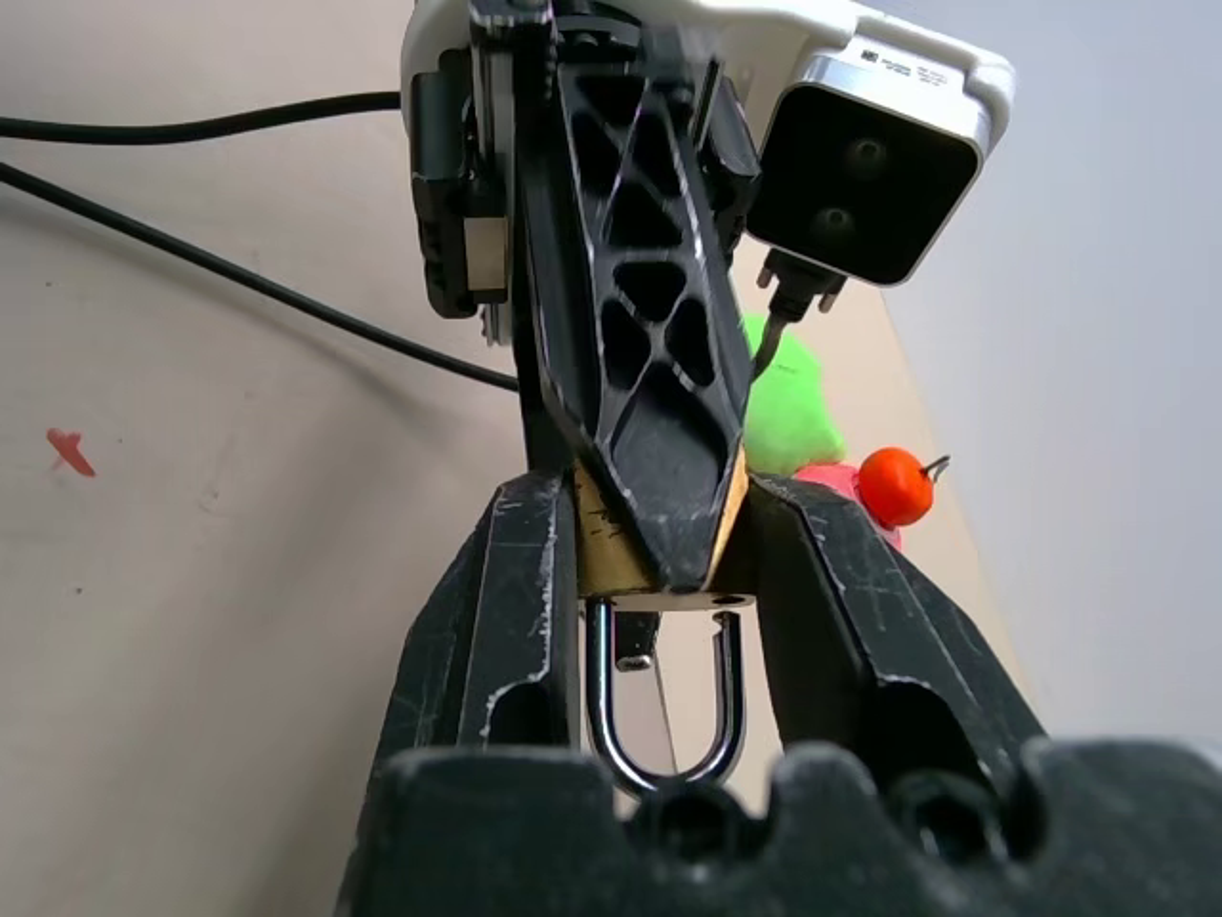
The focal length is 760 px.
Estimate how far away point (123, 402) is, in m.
0.222
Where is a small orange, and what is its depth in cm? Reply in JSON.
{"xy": [892, 478], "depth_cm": 38.5}
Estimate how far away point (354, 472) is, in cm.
26.4
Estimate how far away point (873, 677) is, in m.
0.064
